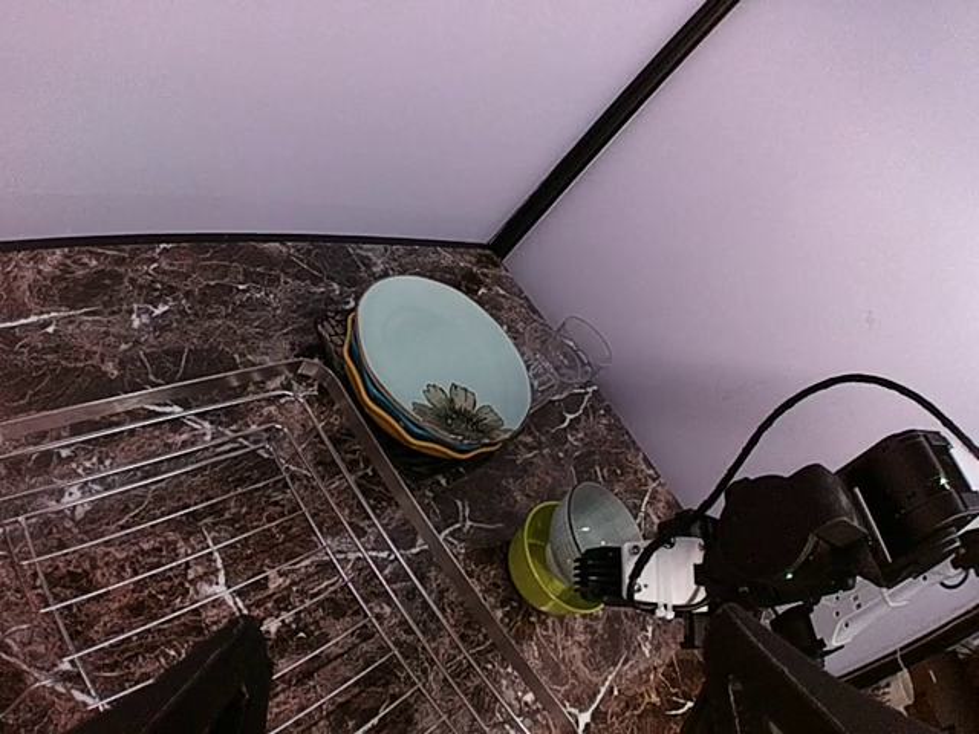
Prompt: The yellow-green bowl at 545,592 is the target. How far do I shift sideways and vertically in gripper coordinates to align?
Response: 5.3 centimeters right; 25.1 centimeters down

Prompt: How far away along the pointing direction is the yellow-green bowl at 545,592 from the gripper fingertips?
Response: 23.8 centimeters

